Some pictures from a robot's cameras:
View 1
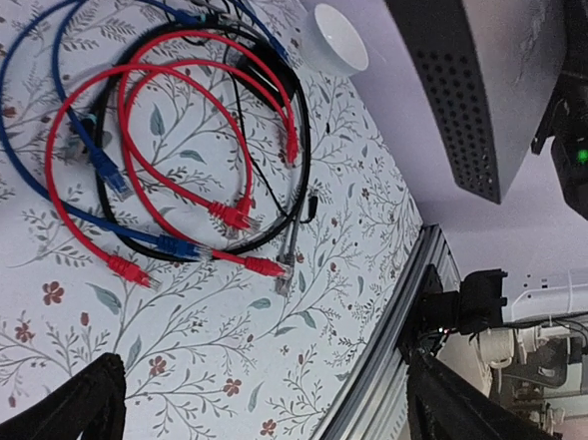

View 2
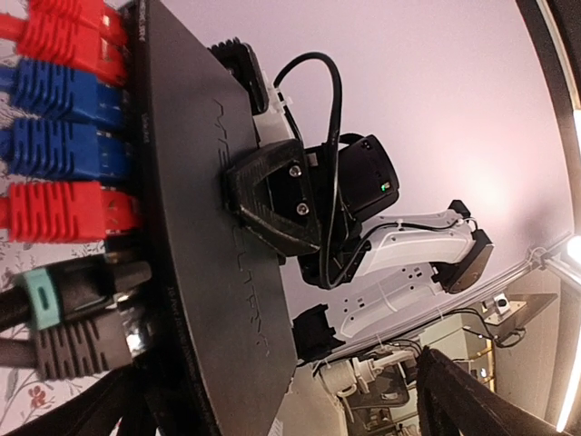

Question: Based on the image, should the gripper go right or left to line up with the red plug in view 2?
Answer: left

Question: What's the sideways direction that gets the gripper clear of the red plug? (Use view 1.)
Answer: right

